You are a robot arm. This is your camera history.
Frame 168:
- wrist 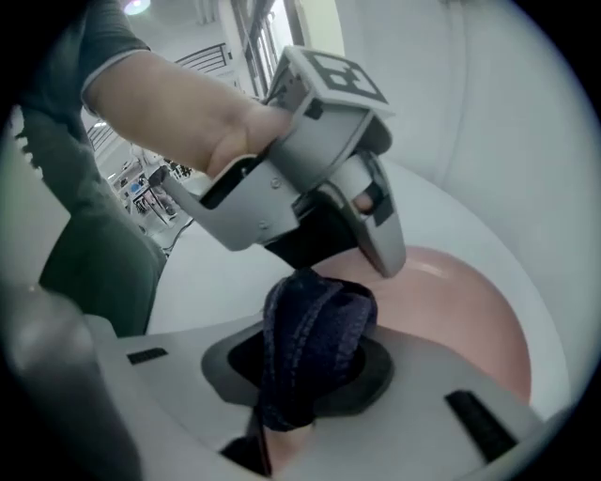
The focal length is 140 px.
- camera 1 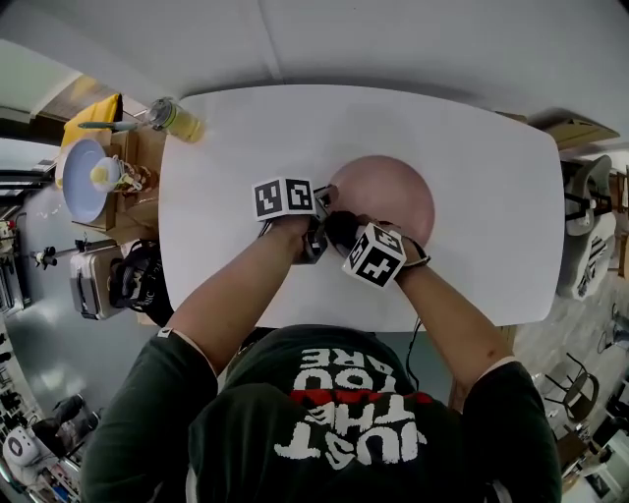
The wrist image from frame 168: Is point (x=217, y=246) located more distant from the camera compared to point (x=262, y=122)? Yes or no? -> Yes.
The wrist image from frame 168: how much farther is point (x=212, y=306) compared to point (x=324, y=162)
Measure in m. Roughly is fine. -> 0.09 m, approximately.
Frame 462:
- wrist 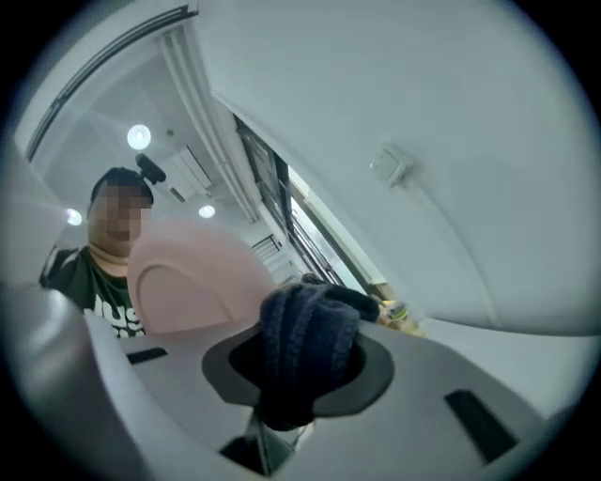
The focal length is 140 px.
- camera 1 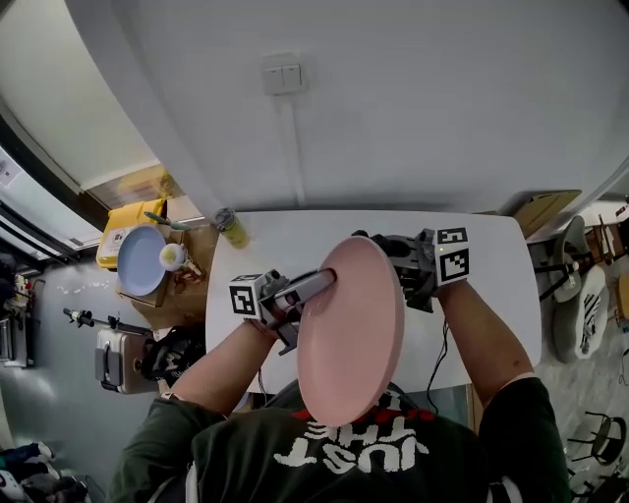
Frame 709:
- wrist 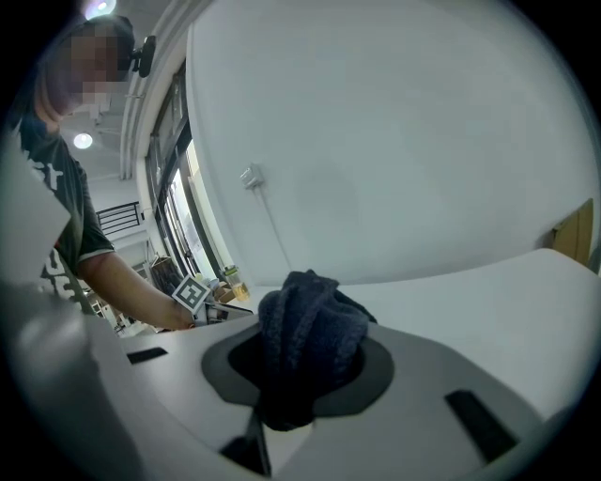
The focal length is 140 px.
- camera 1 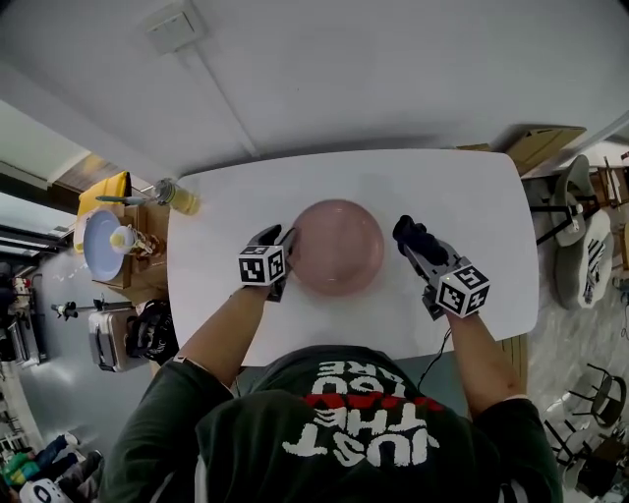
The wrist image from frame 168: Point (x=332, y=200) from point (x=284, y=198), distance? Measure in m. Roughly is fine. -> Around 0.04 m, point to point.
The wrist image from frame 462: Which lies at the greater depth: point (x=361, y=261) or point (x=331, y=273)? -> I'd go with point (x=331, y=273).
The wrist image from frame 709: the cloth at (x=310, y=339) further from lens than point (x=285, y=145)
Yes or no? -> No.
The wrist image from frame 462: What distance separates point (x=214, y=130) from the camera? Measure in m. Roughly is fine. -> Around 2.36 m.
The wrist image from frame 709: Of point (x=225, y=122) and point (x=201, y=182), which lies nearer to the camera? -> Point (x=225, y=122) is in front.
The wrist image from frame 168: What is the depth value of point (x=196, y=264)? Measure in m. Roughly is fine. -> Depth: 0.21 m.
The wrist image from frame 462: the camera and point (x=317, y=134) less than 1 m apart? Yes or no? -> Yes.
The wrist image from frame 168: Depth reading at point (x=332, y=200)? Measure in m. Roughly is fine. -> I'd say 0.10 m.
